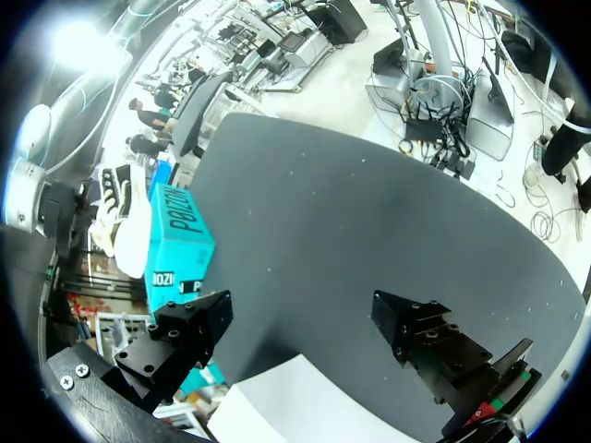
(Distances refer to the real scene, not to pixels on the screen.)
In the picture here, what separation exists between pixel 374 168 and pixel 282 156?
0.206m

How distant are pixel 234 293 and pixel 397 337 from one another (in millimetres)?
418

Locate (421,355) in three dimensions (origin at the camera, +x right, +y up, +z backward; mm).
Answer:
(42, -45, -47)

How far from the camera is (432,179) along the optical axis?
0.215 m

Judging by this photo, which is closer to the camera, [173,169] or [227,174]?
[227,174]

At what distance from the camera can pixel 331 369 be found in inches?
9.81

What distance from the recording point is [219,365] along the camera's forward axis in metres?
0.429

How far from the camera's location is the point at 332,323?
26.6cm

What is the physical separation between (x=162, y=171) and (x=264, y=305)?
4.788ft

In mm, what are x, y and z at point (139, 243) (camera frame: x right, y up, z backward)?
(-224, -21, -201)

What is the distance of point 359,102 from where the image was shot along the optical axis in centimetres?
112.1

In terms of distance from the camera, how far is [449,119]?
65.2 cm

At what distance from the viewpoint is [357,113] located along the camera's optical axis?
111.6 cm

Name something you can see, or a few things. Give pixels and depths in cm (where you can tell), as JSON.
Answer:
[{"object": "shoe", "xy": [130, 232]}, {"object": "shoebox", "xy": [180, 244], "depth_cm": 41.4}]

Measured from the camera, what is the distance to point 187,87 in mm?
2168

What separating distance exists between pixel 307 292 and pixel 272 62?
2.425 metres

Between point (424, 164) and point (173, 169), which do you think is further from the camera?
point (173, 169)

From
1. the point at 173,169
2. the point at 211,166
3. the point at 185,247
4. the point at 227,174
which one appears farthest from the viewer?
the point at 173,169
